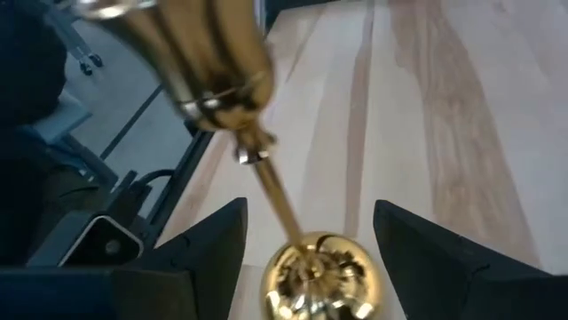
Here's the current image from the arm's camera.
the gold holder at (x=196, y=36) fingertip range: 78 mm
